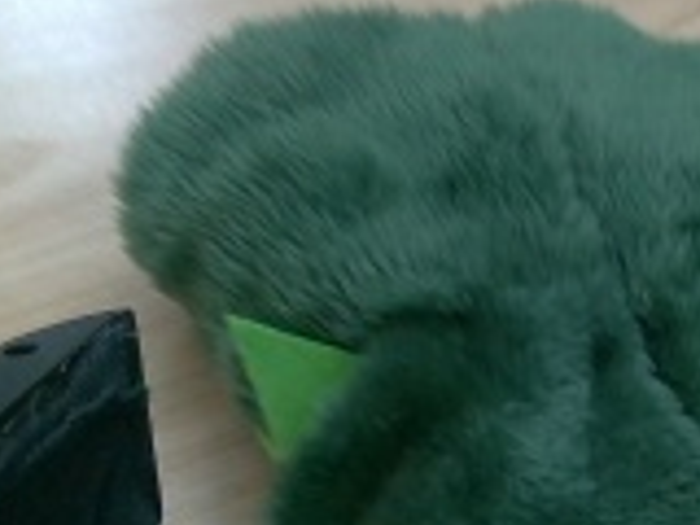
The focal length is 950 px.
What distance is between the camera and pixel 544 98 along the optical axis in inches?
5.35

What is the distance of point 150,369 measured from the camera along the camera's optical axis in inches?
6.65

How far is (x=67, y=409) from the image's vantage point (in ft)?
0.26

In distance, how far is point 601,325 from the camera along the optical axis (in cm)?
11.9

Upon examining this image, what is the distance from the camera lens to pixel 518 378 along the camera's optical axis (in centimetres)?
11.3

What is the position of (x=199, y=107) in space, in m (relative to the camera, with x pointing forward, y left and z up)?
(0.150, 0.021, 0.023)

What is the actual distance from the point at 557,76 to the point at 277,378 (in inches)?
2.37

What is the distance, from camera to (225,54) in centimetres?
15.3

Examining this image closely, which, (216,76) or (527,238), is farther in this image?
(216,76)

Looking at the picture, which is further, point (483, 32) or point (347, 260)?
point (483, 32)

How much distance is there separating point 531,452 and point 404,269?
28mm

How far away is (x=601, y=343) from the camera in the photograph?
11.8cm

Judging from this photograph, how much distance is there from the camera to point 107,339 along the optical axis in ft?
0.28

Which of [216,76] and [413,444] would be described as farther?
[216,76]

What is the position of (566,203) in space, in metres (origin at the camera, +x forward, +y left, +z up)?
(0.125, -0.029, 0.008)

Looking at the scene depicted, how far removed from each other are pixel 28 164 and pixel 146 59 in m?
0.04

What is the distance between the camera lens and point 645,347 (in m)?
0.12

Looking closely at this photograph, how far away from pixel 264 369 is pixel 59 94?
103mm

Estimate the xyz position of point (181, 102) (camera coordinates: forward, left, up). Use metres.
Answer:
(0.153, 0.024, 0.024)
